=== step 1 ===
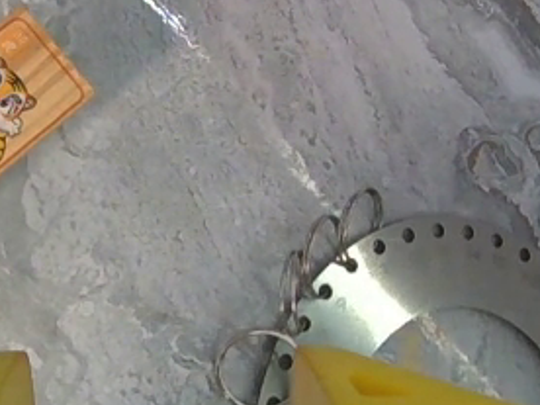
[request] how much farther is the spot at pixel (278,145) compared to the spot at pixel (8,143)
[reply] 5.2 cm
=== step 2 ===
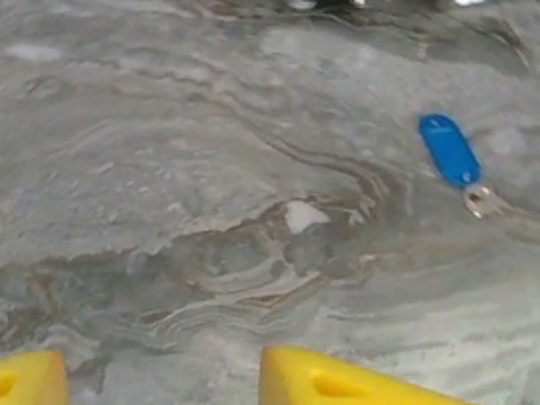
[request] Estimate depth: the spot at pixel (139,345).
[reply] 34.9 cm
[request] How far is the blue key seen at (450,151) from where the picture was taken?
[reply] 43.6 cm
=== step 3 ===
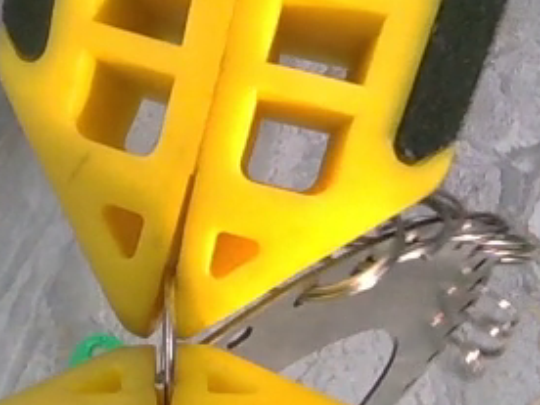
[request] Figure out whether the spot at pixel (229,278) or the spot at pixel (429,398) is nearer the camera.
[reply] the spot at pixel (229,278)
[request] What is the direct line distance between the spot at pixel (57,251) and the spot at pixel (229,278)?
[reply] 21.5 cm
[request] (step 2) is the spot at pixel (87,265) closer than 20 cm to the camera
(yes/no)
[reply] no
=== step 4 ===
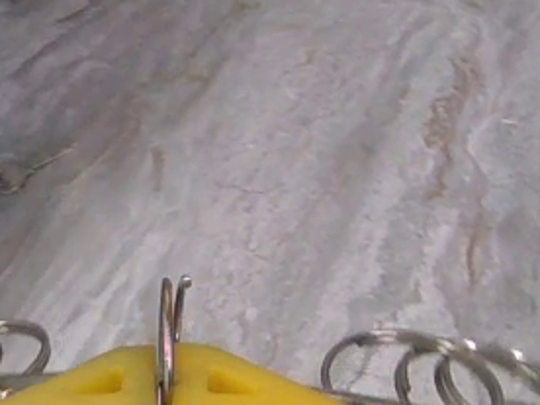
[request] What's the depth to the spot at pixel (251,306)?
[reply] 29.8 cm
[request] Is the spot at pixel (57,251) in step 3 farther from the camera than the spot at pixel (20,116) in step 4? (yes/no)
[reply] no
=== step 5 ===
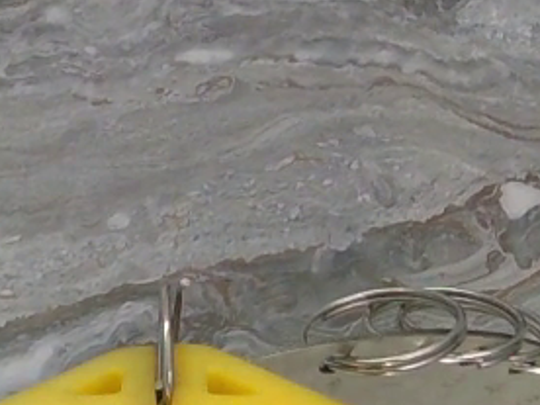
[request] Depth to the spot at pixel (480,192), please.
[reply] 35.3 cm
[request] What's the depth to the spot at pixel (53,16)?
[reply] 46.2 cm
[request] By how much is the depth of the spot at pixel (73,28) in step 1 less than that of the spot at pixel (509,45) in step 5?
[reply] 20.4 cm
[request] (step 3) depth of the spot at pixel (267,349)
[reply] 27.0 cm
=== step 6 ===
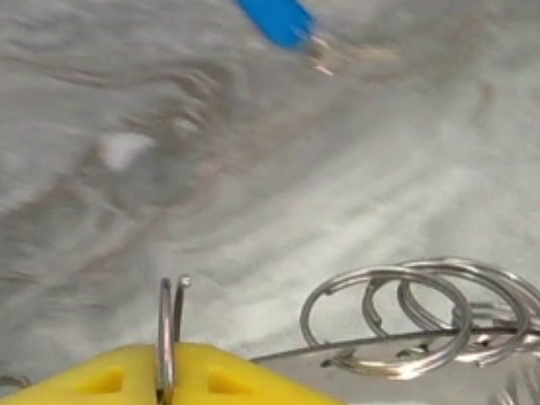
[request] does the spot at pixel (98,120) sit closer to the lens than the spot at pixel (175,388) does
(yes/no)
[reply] no
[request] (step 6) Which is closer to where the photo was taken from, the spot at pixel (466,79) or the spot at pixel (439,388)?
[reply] the spot at pixel (439,388)
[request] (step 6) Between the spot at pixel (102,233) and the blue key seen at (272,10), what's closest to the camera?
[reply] the spot at pixel (102,233)
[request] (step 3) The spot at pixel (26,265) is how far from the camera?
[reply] 28.7 cm
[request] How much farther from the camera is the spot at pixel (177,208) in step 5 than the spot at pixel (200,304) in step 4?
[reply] 6.6 cm
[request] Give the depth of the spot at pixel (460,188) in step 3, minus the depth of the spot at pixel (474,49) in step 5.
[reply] -10.6 cm
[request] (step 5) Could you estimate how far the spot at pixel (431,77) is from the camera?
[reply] 39.6 cm
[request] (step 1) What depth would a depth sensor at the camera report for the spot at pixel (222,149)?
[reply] 21.6 cm
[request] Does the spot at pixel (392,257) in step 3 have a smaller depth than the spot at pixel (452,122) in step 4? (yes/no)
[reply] yes
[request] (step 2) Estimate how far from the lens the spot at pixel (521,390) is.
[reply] 37.6 cm
